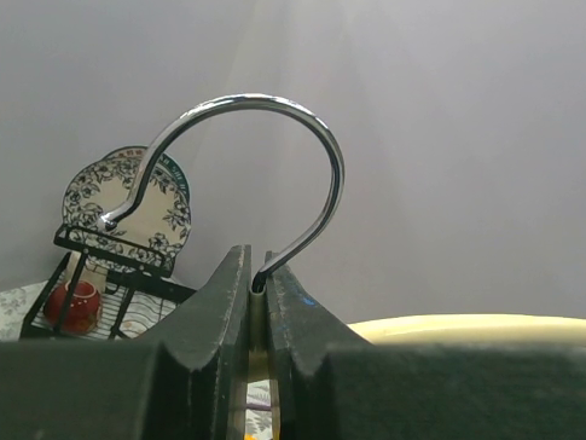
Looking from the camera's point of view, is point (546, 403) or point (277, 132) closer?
point (546, 403)

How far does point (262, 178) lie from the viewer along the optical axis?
109.3 cm

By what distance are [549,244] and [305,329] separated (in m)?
0.82

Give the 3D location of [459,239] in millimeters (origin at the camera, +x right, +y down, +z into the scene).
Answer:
(296, 35, 866)

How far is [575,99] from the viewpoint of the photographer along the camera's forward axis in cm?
74.6

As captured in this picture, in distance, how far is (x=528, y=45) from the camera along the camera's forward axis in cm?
76.7

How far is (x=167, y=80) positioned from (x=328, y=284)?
0.56 metres

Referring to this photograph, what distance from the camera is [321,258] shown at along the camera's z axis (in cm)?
103.2

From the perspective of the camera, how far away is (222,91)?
113.8 centimetres

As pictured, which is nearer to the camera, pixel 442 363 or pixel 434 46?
pixel 442 363

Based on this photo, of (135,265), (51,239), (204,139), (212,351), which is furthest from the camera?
(204,139)

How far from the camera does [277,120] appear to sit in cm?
104.9

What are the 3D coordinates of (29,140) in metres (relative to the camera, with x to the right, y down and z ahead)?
(-0.479, -0.144, 0.823)

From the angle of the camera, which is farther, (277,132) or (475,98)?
(277,132)

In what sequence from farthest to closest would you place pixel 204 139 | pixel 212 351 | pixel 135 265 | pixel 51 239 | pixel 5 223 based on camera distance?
pixel 204 139 > pixel 51 239 > pixel 5 223 > pixel 135 265 > pixel 212 351

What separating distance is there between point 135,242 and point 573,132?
2.419 ft

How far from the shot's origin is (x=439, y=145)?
33.96 inches

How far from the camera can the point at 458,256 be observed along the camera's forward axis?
872 millimetres

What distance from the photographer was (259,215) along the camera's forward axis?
1114 mm

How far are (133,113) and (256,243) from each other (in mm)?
406

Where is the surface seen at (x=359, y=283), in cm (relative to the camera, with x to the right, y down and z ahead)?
(13.5, 13.0, 99.0)

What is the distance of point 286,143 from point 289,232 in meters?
0.20

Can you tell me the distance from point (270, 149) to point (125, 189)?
382 millimetres
